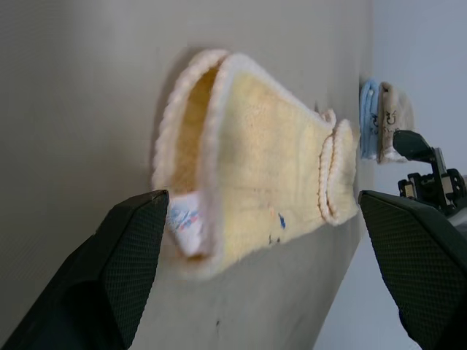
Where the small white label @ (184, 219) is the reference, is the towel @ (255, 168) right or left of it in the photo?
Right
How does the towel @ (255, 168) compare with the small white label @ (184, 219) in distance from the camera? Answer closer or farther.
Farther
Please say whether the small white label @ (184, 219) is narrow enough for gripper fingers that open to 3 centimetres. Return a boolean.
True
